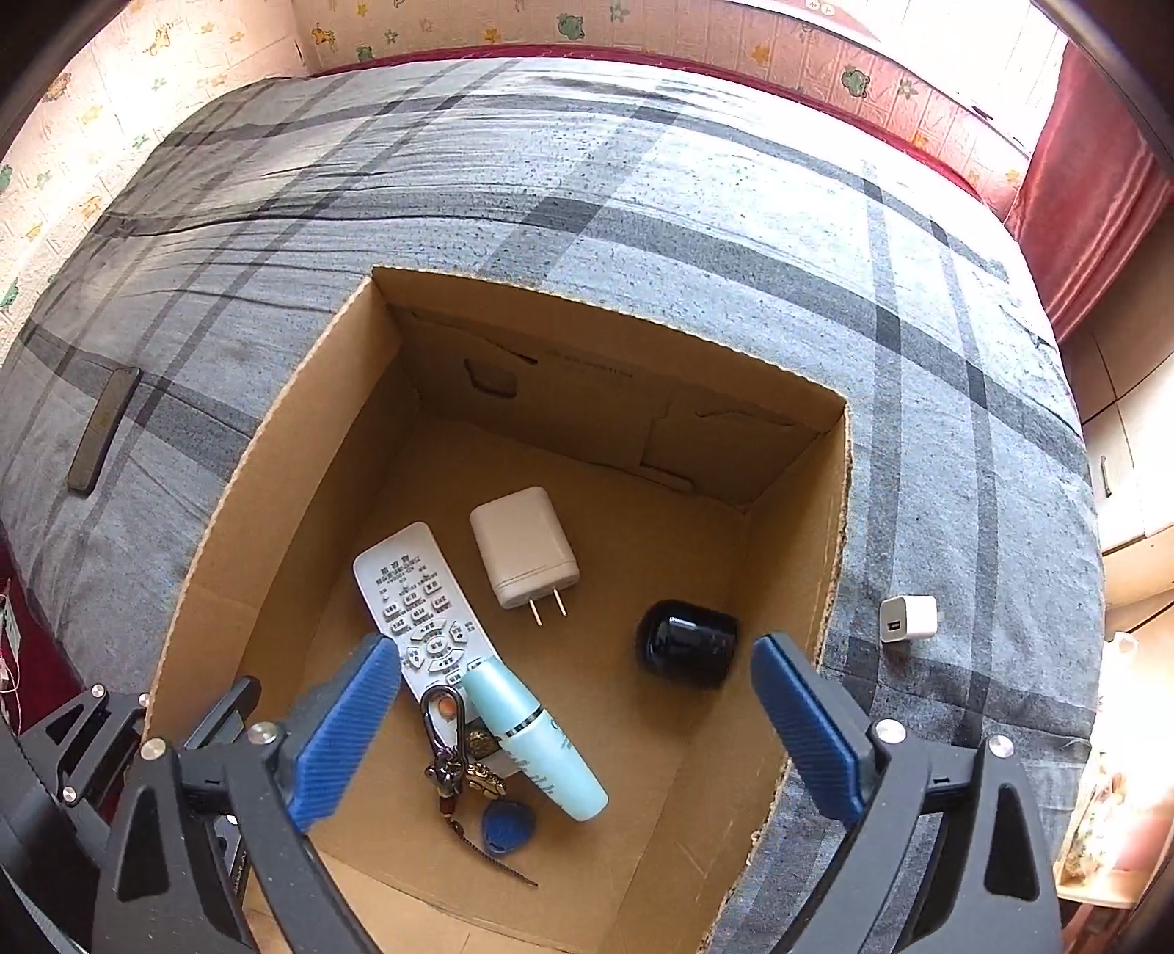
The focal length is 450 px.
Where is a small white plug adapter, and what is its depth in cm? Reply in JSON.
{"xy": [519, 534], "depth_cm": 21.6}
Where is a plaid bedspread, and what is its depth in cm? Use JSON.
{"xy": [735, 216], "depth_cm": 34.9}
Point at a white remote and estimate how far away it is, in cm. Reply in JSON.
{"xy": [417, 604], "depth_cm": 20.6}
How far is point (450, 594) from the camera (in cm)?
20.9
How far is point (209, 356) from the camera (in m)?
0.297
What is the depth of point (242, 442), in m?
0.265
